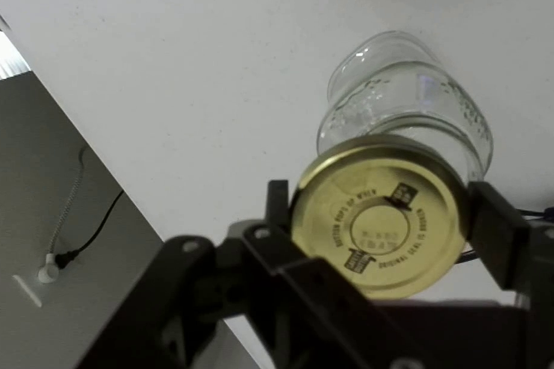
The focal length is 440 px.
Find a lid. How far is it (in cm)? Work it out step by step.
Position in the image: (381, 195)
Endpoints: (312, 163), (455, 261)
Apparent span = sqrt((455 - 312)**2 + (261 - 163)**2) = 173 px
True span ~ 6.5 cm
Depth = focal length * true span / apparent span = 440 * 6.5 / 173 = 16.5 cm
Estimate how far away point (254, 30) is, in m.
0.344
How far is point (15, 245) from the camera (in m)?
0.714
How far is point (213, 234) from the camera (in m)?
0.424
